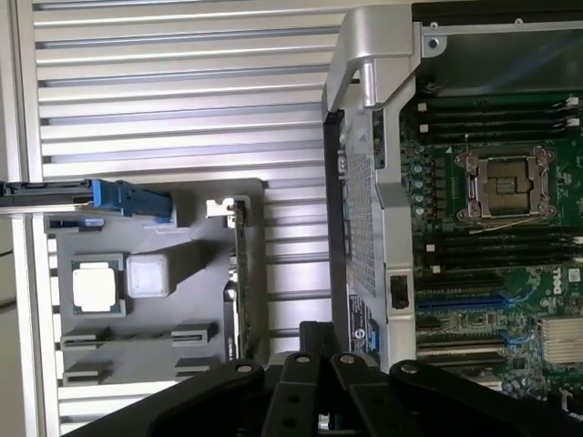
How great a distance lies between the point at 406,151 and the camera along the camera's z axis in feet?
1.17

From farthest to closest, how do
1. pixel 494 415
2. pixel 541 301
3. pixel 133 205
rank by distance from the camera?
pixel 541 301
pixel 133 205
pixel 494 415

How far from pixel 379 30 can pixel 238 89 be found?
204 millimetres

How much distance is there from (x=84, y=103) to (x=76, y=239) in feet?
0.47

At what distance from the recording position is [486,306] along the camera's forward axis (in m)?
0.36

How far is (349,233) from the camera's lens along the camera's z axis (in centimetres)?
33.0

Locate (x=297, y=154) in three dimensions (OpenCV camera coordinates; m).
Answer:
(0.006, -0.071, 0.378)

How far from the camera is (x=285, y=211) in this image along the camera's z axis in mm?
379

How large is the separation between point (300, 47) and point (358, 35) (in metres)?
0.18

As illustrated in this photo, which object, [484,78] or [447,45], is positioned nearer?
[447,45]

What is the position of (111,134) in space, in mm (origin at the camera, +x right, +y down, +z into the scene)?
(-191, -93, 378)

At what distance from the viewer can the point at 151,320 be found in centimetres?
37.4

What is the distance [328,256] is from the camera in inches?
14.97

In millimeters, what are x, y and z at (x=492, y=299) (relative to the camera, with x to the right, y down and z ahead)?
(200, 78, 356)

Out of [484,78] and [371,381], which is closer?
[371,381]

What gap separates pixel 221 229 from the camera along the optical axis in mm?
373

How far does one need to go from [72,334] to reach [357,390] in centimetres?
36.1

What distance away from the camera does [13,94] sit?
37.4 cm

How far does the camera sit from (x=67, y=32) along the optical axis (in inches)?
14.78

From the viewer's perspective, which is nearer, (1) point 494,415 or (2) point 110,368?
(1) point 494,415

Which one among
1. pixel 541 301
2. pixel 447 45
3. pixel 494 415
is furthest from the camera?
pixel 541 301

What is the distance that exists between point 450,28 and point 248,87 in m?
0.22

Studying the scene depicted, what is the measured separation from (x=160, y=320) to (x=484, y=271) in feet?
1.10
